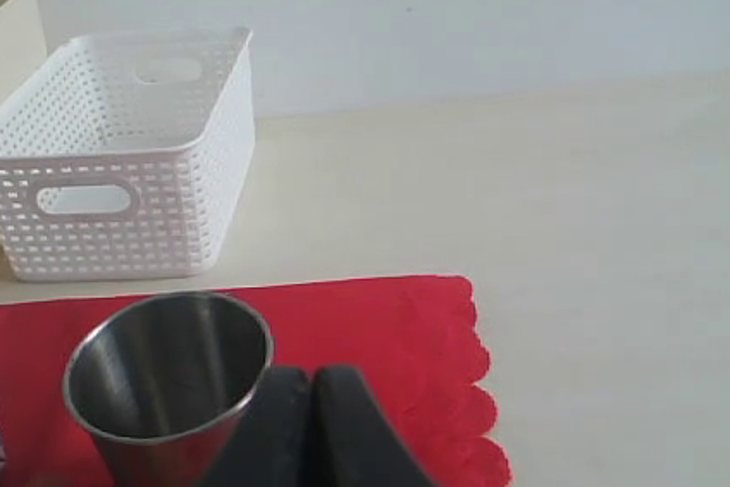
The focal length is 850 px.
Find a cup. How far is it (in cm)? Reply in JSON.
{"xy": [169, 389], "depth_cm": 36.0}
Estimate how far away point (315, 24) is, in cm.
66.6
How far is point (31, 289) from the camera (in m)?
0.51
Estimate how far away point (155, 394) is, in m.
0.36
